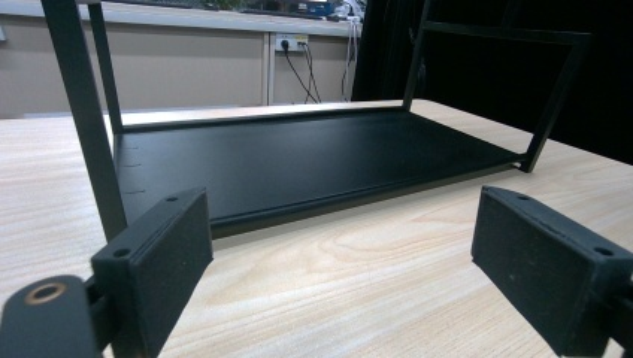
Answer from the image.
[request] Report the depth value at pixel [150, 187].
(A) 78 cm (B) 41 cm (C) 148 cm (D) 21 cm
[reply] (D) 21 cm
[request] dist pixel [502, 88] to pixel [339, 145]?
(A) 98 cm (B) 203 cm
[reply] (A) 98 cm
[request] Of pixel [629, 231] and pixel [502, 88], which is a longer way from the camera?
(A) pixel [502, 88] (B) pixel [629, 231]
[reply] (A) pixel [502, 88]
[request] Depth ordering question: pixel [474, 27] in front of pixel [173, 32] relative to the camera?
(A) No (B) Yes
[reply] (B) Yes
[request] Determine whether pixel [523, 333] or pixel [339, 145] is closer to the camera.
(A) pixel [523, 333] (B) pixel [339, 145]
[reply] (A) pixel [523, 333]
